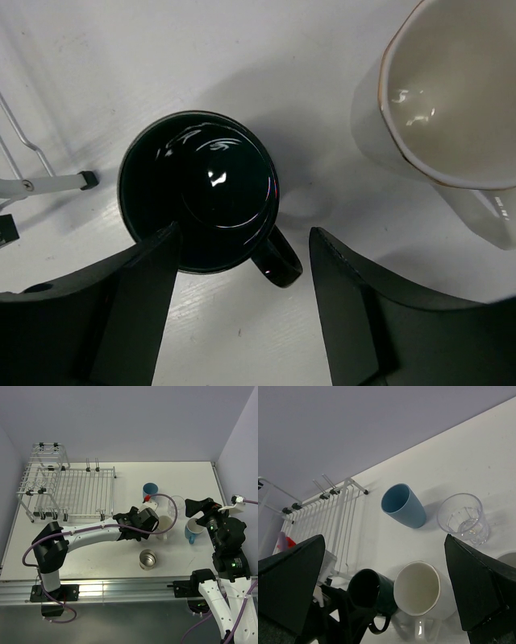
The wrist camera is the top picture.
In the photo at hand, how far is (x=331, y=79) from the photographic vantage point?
23.3cm

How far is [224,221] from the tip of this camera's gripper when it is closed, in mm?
94

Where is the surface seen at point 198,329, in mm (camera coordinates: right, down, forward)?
(-50, 114, 267)

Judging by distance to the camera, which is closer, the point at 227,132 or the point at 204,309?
the point at 227,132

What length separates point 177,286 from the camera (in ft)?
0.869

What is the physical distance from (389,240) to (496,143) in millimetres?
115

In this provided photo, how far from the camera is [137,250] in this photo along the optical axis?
109 mm

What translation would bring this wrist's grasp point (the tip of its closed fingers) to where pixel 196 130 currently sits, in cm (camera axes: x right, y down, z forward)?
(-3.2, -5.8, 4.6)

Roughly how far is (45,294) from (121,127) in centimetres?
21.2

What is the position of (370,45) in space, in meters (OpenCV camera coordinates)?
(0.083, -0.109, 0.228)

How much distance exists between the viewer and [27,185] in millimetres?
197

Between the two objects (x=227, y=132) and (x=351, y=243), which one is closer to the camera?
(x=227, y=132)

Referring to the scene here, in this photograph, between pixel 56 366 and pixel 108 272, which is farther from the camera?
pixel 108 272

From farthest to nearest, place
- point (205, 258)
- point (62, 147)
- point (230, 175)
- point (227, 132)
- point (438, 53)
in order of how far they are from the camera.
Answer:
point (62, 147) > point (230, 175) > point (227, 132) > point (205, 258) > point (438, 53)

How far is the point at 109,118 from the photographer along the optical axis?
256 mm

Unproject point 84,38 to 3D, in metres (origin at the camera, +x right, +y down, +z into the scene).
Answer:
(-0.138, -0.126, 0.250)

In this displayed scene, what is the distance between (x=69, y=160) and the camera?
0.263 meters

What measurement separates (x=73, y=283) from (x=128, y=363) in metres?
0.031

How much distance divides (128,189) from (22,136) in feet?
0.510

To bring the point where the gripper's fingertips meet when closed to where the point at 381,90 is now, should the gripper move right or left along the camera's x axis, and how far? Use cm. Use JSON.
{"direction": "right", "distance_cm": 5.5}

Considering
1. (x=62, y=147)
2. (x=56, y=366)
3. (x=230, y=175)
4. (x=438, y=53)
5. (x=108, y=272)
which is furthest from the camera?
(x=62, y=147)

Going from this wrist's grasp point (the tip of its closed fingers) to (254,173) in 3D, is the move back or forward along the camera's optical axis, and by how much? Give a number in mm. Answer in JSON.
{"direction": "forward", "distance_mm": 83}

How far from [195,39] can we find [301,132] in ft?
0.356

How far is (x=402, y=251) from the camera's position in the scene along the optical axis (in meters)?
0.241

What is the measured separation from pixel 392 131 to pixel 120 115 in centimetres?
21.3

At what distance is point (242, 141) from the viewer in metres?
0.227

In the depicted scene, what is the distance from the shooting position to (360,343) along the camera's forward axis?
0.077m
